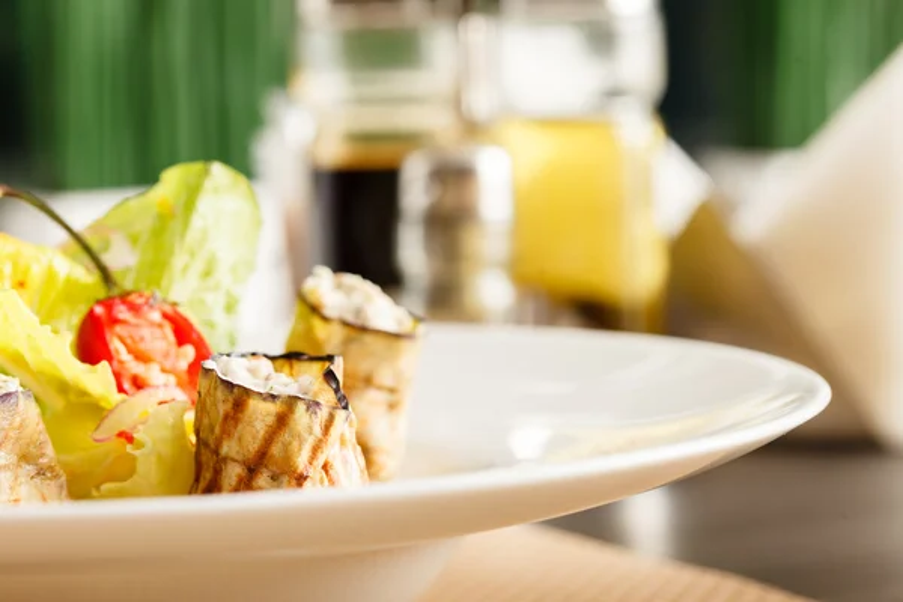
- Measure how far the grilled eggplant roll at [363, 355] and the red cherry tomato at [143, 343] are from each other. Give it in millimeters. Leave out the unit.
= 52
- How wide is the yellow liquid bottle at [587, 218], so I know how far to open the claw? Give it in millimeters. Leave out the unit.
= 56
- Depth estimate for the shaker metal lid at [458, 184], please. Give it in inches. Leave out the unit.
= 30.5
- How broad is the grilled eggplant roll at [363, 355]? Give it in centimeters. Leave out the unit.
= 3.1
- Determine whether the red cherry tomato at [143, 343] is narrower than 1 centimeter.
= Nope.
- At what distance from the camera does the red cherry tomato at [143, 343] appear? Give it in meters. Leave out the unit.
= 0.478
